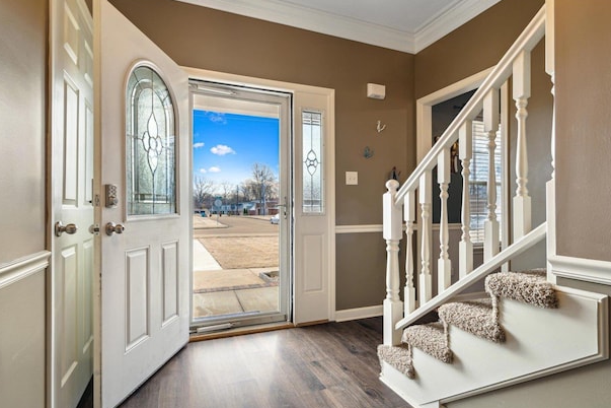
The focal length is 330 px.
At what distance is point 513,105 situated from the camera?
2.28 metres

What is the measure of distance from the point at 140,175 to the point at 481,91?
180 cm

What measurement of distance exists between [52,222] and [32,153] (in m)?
0.28

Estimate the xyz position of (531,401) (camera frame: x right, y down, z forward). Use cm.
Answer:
(81, 71, 118)

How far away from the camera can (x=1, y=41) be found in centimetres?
93

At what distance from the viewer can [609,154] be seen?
0.96 m

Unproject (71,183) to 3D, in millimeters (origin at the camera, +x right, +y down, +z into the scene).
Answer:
(-1102, -98, 1532)

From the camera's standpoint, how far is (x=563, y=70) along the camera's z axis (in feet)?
3.57

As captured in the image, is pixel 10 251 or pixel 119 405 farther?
pixel 119 405

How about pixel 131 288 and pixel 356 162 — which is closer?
pixel 131 288

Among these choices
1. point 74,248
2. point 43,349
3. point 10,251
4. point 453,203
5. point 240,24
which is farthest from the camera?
point 453,203

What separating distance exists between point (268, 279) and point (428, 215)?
6.56 ft

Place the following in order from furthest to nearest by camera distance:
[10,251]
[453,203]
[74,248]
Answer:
1. [453,203]
2. [74,248]
3. [10,251]

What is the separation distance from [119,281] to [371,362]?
61.4 inches

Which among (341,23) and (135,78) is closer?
(135,78)

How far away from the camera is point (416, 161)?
316 centimetres

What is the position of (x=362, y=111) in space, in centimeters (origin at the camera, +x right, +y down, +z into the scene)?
(52, -84, 300)

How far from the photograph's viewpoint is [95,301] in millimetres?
1511

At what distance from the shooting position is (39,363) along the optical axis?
116 cm

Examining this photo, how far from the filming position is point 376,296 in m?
3.03

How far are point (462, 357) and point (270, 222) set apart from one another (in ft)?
6.19

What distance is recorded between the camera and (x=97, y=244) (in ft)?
4.95

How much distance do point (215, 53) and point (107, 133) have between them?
127 cm
